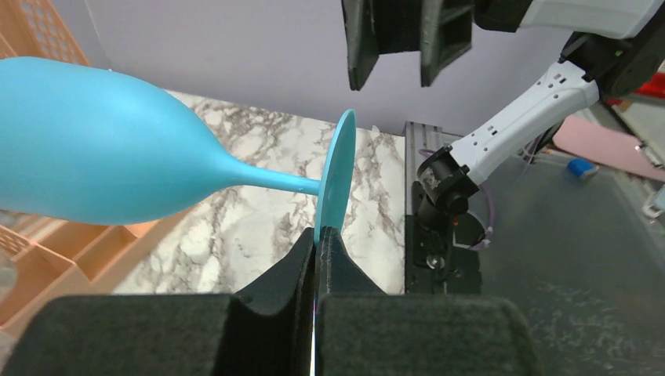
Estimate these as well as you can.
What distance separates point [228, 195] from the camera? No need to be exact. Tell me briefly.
It's about 605 mm away.
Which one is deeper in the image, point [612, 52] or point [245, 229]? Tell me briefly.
Point [245, 229] is the more distant one.
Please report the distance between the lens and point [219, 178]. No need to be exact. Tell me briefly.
Somewhere near 160 mm.
